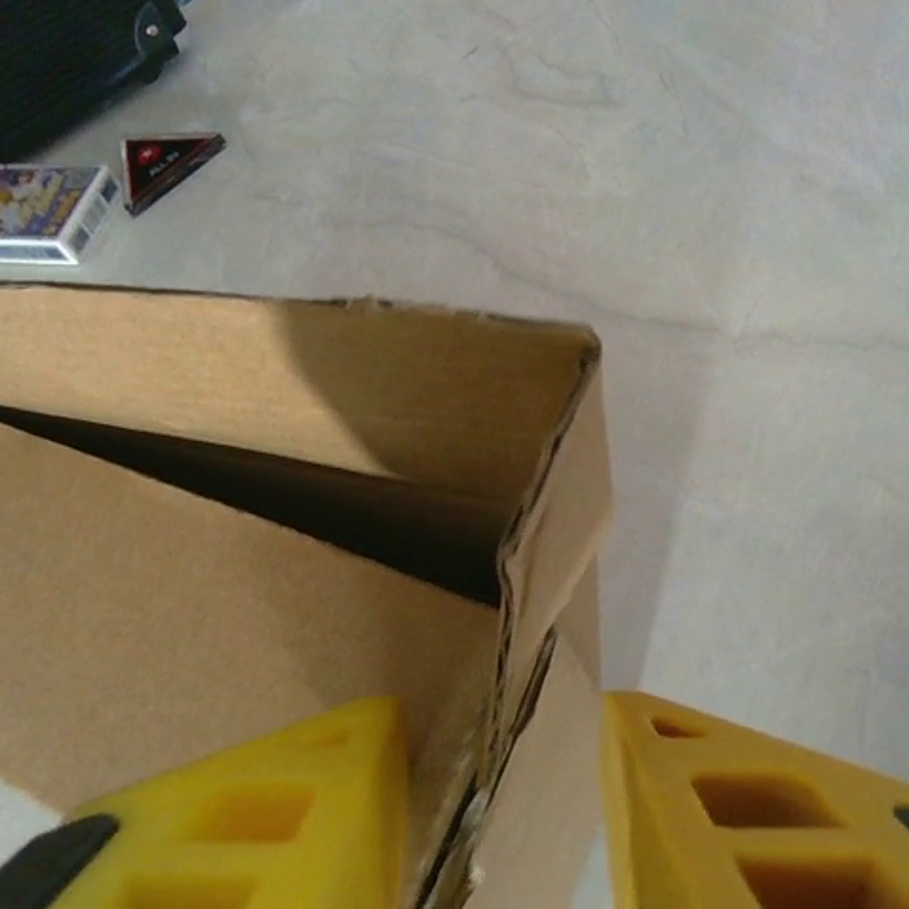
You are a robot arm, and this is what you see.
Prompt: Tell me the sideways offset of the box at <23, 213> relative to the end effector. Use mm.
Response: 259 millimeters left

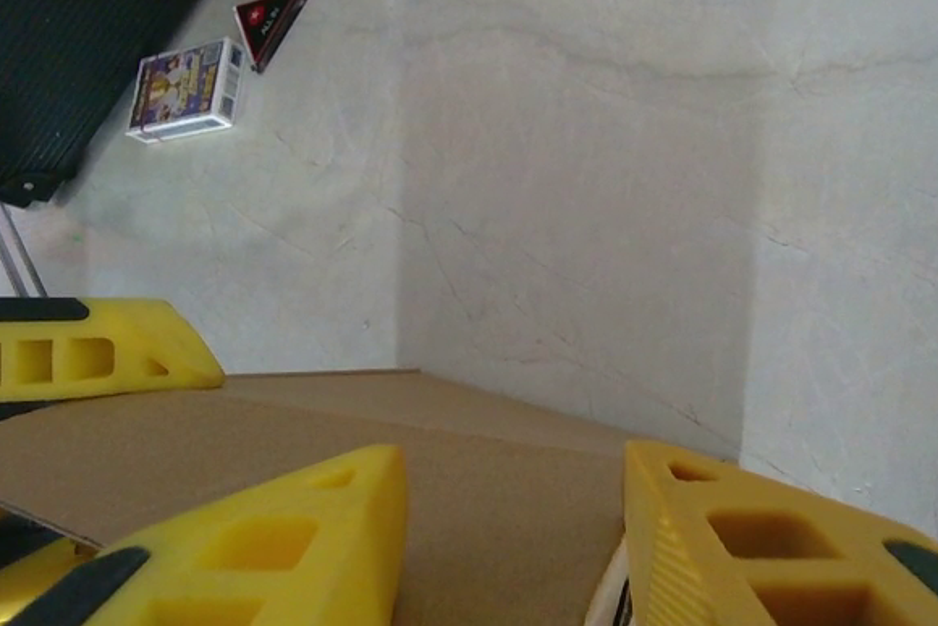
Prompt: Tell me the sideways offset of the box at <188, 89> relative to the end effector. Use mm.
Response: 216 millimeters left

